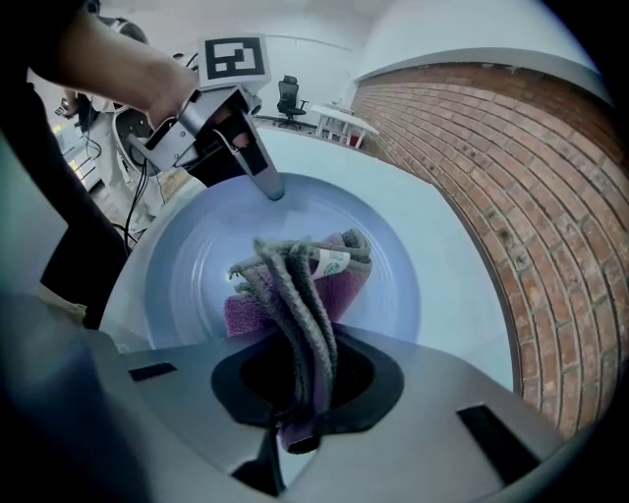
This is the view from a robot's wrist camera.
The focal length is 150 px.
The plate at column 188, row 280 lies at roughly 10.9 cm from the camera.
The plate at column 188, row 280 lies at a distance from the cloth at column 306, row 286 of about 11.2 cm.
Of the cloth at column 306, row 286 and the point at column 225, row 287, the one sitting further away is the point at column 225, row 287.
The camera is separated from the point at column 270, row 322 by 9.6 cm.
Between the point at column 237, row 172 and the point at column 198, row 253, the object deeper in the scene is the point at column 237, row 172.
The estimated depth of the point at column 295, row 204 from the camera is 18.2 cm.
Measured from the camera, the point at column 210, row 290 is 11.5 cm away.
